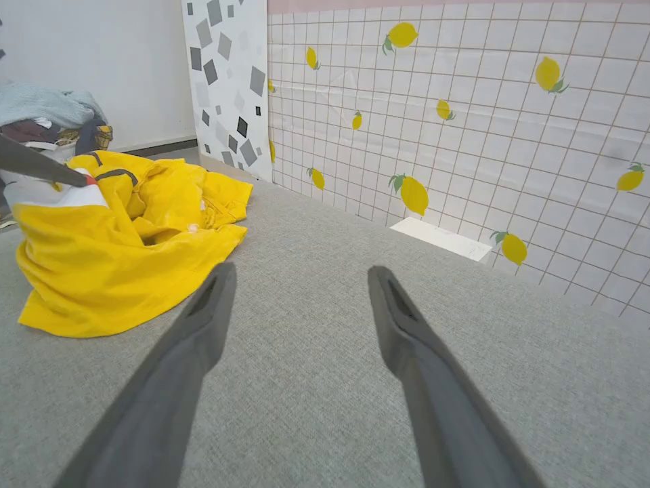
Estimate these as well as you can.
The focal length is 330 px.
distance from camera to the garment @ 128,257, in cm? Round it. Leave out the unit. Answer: 22
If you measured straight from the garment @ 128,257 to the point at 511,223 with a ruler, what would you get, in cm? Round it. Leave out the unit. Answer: 76
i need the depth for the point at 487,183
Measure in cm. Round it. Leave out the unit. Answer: 76
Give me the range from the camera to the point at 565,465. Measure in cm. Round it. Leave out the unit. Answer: 16
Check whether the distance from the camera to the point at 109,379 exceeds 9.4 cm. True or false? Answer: true
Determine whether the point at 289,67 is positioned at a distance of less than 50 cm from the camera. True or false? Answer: false
